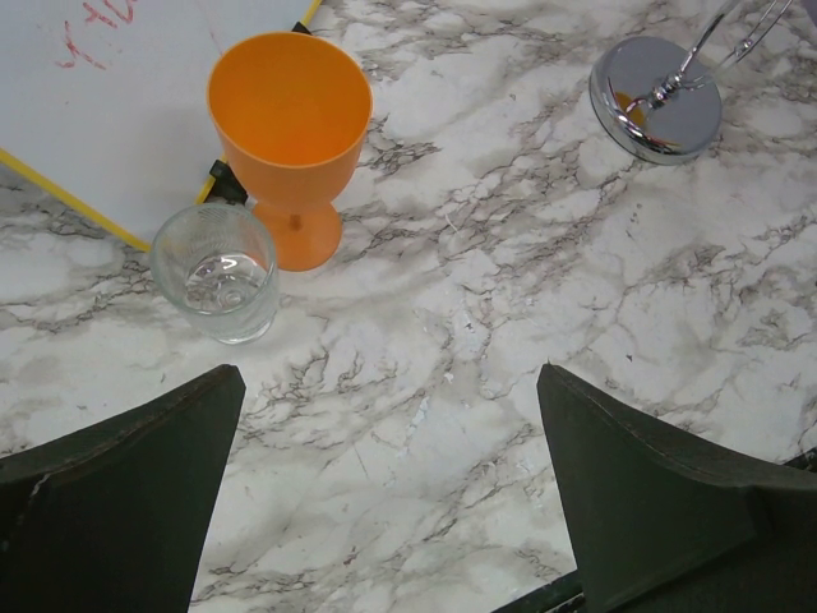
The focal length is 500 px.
Sweeping the orange cup seen at [287, 96] away from the marble seen at [508, 245] means moving it which way in the image, left or right? -> left
Discarding the one that sits lower in the picture, which of the orange cup seen at [287, 96] or the marble seen at [508, 245] is kept? -> the orange cup
If a grayscale depth render shows close things white and distant things black, which would be blacker, the marble seen at [508, 245] or the orange cup seen at [287, 96]? -> the marble
Does the orange cup seen at [287, 96] fall short of being as close to the camera as the marble seen at [508, 245]? -> no
Suppose a haze effect is added that grows stronger toward the top of the picture; which of the orange cup seen at [287, 96] or the marble seen at [508, 245] looks hazier? -> the orange cup
A guess about which side of the orange cup seen at [287, 96] the marble seen at [508, 245] is on turned out correct. Which side was guessed, left or right? -> right
